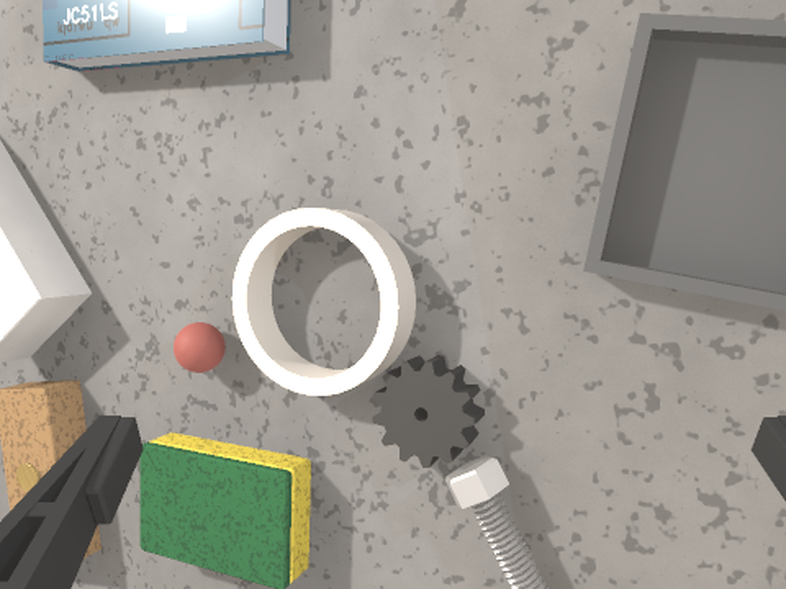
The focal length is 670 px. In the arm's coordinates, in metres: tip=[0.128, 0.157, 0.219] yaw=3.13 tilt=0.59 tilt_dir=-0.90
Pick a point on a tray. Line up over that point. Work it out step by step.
Tray: at (747, 159)
Going straight down, the gripper lands at: (589, 304)
Error right in the picture ≈ 0.059 m
Error up in the picture ≈ 0.061 m
Picture right, in the arm's axes = (cos(yaw), sin(yaw)) = (cos(3.13), sin(3.13)) = (-1.000, 0.012)
Picture up, in the arm's axes = (-sin(yaw), cos(yaw)) = (-0.012, -1.000)
Move = error right × picture right + error up × picture up = 0.059 × (-1.000, 0.012) + 0.061 × (-0.012, -1.000) = (-0.060, -0.060) m
New position = tip + move = (0.128, 0.157) + (-0.060, -0.060) = (0.068, 0.097) m
Distance to move = √((-0.060)² + (-0.060)²) = 0.085 m
Lined up before the move (within 0.02 m)? 0.085 ≥ 0.02, so no
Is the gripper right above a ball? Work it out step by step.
Ball: at (198, 347)
Going straight down, the gripper lands at: (589, 304)
Error right in the picture ≈ -0.199 m
Error up in the picture ≈ -0.029 m
Picture right, in the arm's axes = (cos(yaw), sin(yaw)) = (cos(3.13), sin(3.13)) = (-1.000, 0.012)
Picture up, in the arm's axes = (-sin(yaw), cos(yaw)) = (-0.012, -1.000)
Move = error right × picture right + error up × picture up = -0.199 × (-1.000, 0.012) + (-0.029) × (-0.012, -1.000) = (0.199, 0.027) m
New position = tip + move = (0.128, 0.157) + (0.199, 0.027) = (0.327, 0.184) m
Distance to move = √(0.199² + 0.027²) = 0.201 m
Lined up (within 0.02 m)? 0.201 ≥ 0.02, so no
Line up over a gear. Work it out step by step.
Gear: at (441, 404)
Going straight down, the gripper lands at: (589, 304)
Error right in the picture ≈ -0.063 m
Error up in the picture ≈ -0.049 m
Picture right, in the arm's axes = (cos(yaw), sin(yaw)) = (cos(3.13), sin(3.13)) = (-1.000, 0.012)
Picture up, in the arm's axes = (-sin(yaw), cos(yaw)) = (-0.012, -1.000)
Move = error right × picture right + error up × picture up = -0.063 × (-1.000, 0.012) + (-0.049) × (-0.012, -1.000) = (0.064, 0.048) m
New position = tip + move = (0.128, 0.157) + (0.064, 0.048) = (0.192, 0.205) m
Distance to move = √(0.064² + 0.048²) = 0.080 m
Lined up before the move (within 0.02 m)? 0.080 ≥ 0.02, so no
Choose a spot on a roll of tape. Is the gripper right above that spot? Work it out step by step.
Roll of tape: at (264, 321)
Going straight down, the gripper lands at: (589, 304)
Error right in the picture ≈ -0.166 m
Error up in the picture ≈ -0.015 m
Picture right, in the arm's axes = (cos(yaw), sin(yaw)) = (cos(3.13), sin(3.13)) = (-1.000, 0.012)
Picture up, in the arm's axes = (-sin(yaw), cos(yaw)) = (-0.012, -1.000)
Move = error right × picture right + error up × picture up = -0.166 × (-1.000, 0.012) + (-0.015) × (-0.012, -1.000) = (0.166, 0.013) m
New position = tip + move = (0.128, 0.157) + (0.166, 0.013) = (0.294, 0.170) m
Distance to move = √(0.166² + 0.013²) = 0.167 m
Lined up (within 0.02 m)? 0.167 ≥ 0.02, so no
